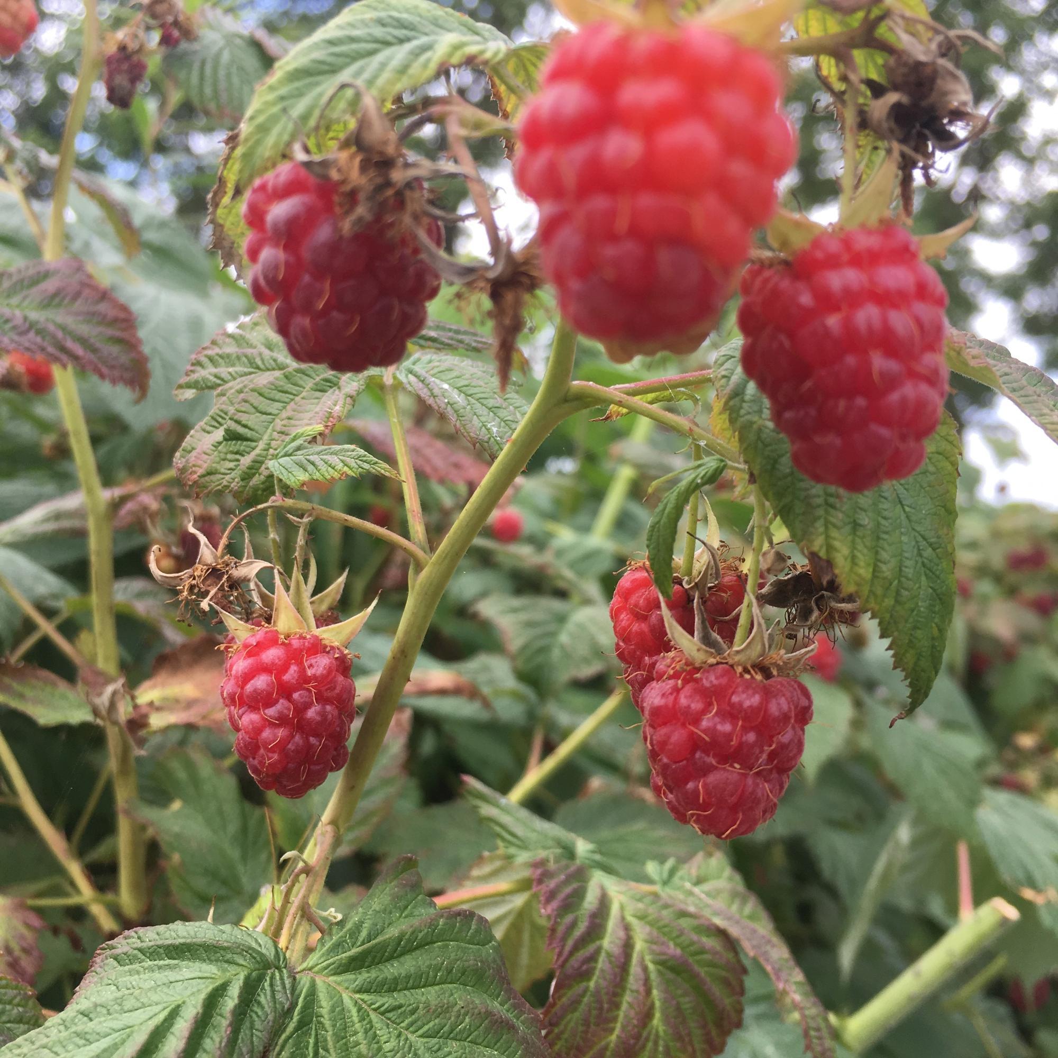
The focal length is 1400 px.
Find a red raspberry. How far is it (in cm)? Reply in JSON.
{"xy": [650, 178], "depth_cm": 10.4}
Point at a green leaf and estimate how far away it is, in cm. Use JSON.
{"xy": [866, 529], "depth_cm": 13.8}
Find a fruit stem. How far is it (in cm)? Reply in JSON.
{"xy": [405, 472], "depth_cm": 16.9}
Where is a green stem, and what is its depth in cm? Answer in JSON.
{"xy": [752, 567], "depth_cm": 15.0}
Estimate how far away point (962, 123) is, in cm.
12.6
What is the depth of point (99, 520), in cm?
21.6
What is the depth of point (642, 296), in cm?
10.6
